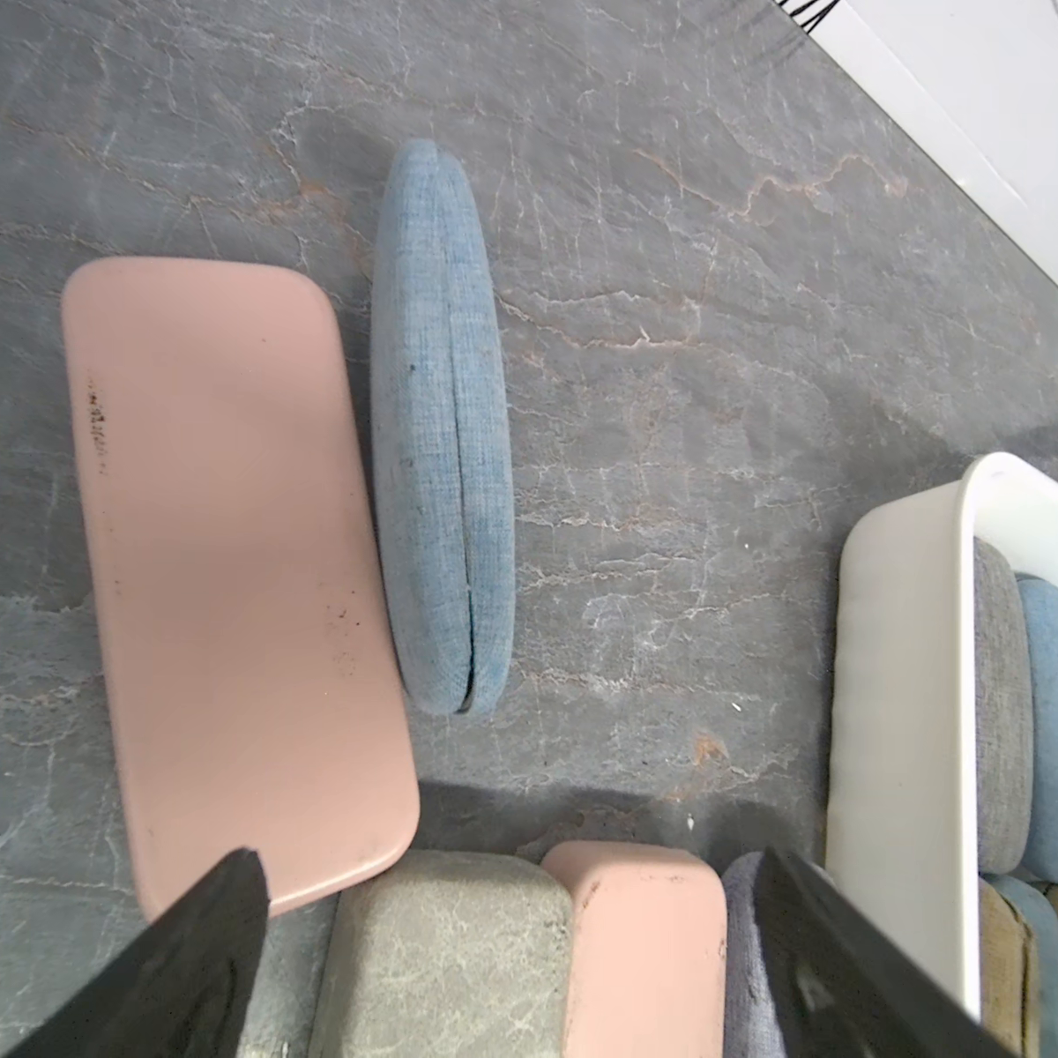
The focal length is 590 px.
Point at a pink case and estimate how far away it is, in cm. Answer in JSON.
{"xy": [264, 755], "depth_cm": 15.1}
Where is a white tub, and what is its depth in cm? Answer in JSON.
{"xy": [904, 747], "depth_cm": 24.2}
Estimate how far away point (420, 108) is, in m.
0.24
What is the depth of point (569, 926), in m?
0.18
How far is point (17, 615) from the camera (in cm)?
15.6
